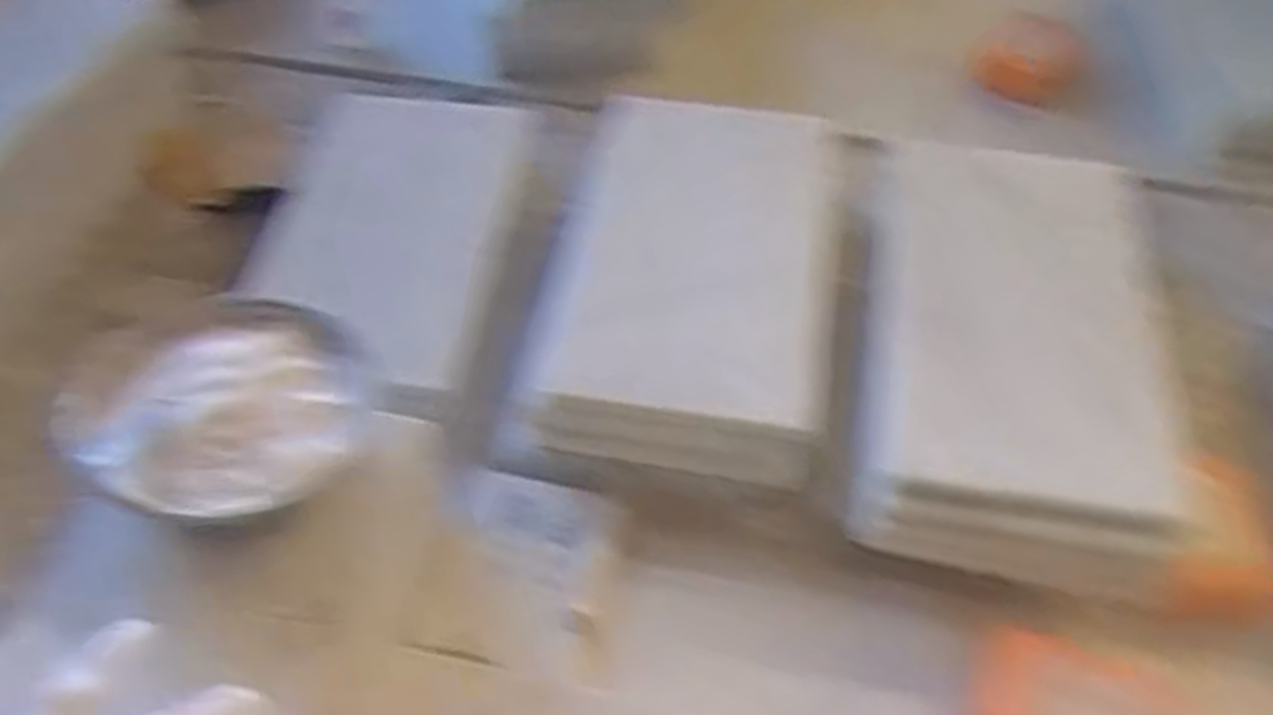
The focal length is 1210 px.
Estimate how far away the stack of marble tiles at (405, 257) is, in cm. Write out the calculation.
Edges: (501, 105), (396, 410)
True size ≈ 25.0 cm
Size in pixels = √((501 - 396)² + (410 - 105)²) = 323 px
Distance from the camera = focal length · true size / size in pixels = 1210 · 25.0 / 323 = 93.7 cm
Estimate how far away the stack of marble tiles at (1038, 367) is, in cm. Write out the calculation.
Edges: (1016, 152), (1016, 582)
True size ≈ 26.4 cm
Size in pixels = 582 - 152 = 430 px
Distance from the camera = focal length · true size / size in pixels = 1210 · 26.4 / 430 = 74.3 cm
